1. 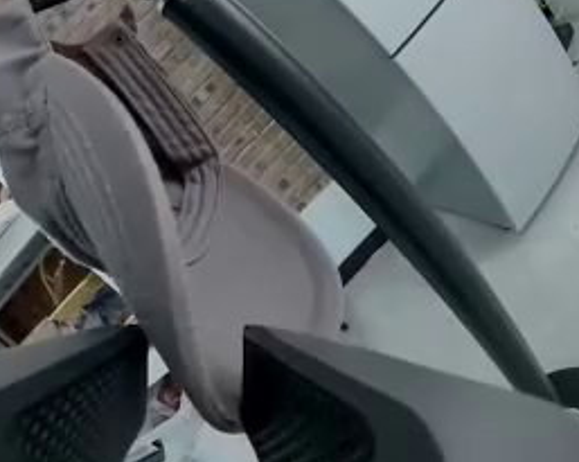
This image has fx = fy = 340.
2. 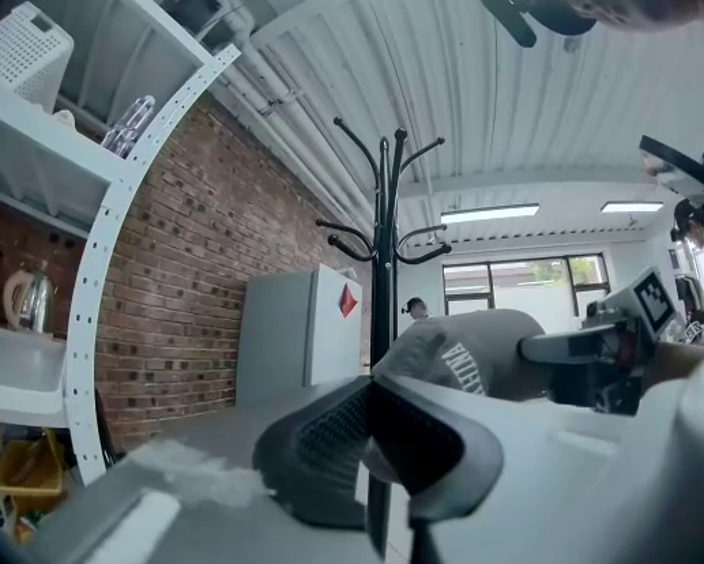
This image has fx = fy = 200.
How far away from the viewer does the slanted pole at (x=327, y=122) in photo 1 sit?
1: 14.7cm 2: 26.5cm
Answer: 2
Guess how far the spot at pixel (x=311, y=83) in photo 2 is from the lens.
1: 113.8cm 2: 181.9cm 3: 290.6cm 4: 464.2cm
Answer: 1
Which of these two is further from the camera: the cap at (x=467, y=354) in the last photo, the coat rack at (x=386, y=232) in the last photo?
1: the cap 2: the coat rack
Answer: 2
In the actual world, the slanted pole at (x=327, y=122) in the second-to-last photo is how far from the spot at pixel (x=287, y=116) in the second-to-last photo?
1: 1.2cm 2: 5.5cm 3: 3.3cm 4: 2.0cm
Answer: 3
